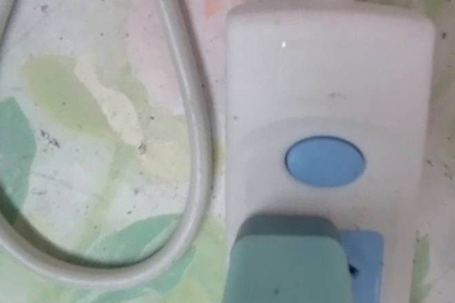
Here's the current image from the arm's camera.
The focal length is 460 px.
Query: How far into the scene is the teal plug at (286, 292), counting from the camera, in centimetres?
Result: 8.8 cm, roughly.
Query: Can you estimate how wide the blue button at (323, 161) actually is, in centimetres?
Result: It's about 1.3 cm across.
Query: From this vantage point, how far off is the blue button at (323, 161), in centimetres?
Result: About 11.3 cm from the camera.
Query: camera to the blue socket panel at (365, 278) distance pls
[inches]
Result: Estimated at 4.8 in.
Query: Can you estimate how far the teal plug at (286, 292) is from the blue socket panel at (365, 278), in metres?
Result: I get 0.041 m.
